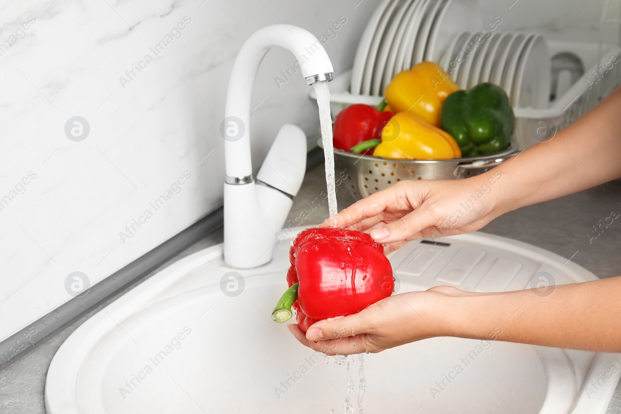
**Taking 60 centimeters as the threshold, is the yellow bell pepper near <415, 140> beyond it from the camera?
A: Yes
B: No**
A: Yes

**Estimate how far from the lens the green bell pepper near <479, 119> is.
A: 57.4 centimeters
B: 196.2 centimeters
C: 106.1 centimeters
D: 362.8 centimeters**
C: 106.1 centimeters

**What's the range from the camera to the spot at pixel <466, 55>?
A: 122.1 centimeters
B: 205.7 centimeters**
A: 122.1 centimeters

